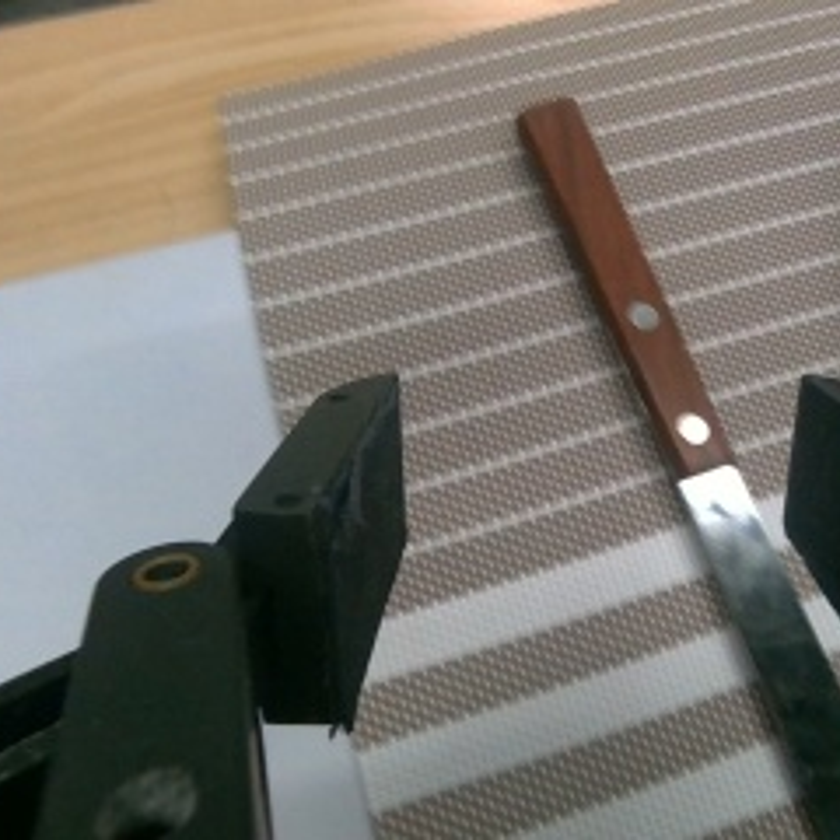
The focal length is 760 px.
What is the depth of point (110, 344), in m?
0.173
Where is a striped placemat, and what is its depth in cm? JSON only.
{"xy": [561, 722], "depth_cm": 15.0}
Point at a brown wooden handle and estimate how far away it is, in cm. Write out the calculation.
Position in the image: (554, 131)
Endpoints: (598, 300), (652, 276)
Size in the image = sqrt((652 - 598)^2 + (300 - 276)^2) = 59 px
Physical size ≈ 1.4 cm
Depth = focal length * physical size / size in the image = 760 * 1.4 / 59 = 18.0 cm
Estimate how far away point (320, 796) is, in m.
0.145
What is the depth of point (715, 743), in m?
0.149
